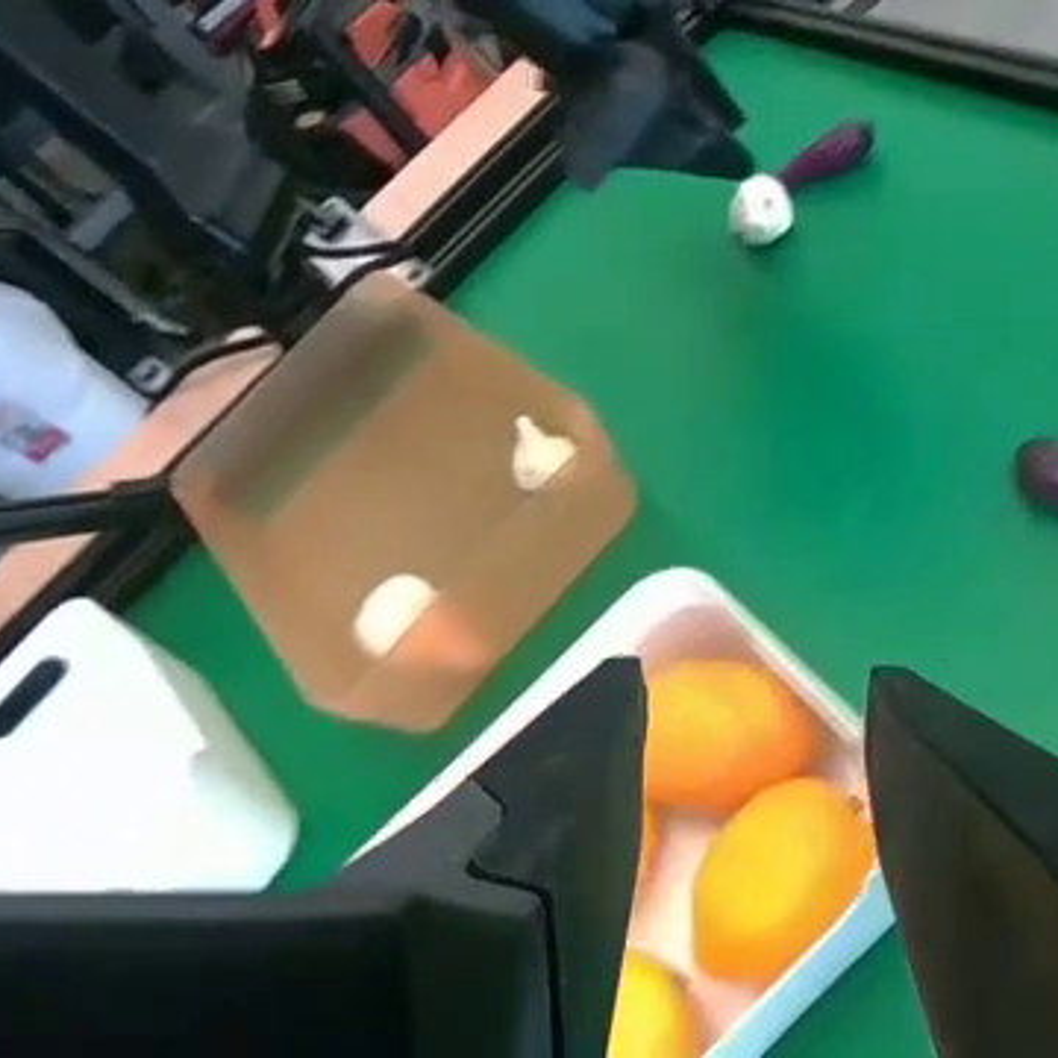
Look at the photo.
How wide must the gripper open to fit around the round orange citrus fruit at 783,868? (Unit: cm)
4.7 centimetres

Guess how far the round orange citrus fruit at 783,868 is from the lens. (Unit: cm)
31.3 centimetres

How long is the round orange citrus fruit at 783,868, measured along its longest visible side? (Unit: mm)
75 millimetres

